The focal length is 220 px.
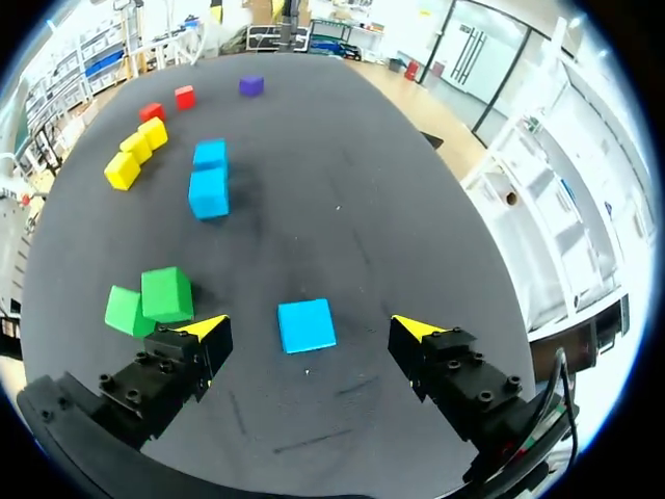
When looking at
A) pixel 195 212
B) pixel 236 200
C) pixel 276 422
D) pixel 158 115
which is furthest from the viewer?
pixel 158 115

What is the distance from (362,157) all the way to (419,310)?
18.7cm

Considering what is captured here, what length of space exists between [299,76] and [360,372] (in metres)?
0.508

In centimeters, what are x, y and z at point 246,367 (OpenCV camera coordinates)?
(-4.8, 8.6, 12.7)

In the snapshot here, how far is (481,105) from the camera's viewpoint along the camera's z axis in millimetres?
2154

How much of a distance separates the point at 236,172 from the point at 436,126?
2.776 meters

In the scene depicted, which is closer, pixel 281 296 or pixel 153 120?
pixel 281 296

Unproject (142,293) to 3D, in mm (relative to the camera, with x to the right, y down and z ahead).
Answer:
(-114, 34, 107)

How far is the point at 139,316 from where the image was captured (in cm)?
10.4

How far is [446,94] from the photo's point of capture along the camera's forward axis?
2701mm

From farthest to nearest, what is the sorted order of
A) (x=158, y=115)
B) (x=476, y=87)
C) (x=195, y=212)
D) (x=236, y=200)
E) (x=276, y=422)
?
(x=476, y=87)
(x=158, y=115)
(x=236, y=200)
(x=195, y=212)
(x=276, y=422)

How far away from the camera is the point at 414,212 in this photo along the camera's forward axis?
22.5 centimetres

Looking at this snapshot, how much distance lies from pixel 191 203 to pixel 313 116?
22.1cm

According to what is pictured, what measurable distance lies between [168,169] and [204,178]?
0.085m

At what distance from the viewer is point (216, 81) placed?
0.321m

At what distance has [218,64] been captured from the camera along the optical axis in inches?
14.79

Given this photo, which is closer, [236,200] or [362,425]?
[362,425]

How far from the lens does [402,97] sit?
2.353 m

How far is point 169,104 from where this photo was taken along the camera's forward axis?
0.265 m

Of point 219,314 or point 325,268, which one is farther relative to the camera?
point 325,268

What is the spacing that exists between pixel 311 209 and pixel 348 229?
3.9 centimetres

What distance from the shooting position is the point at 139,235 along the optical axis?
0.155 meters

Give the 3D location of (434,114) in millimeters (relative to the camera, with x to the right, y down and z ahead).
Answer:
(1603, -1729, 2321)
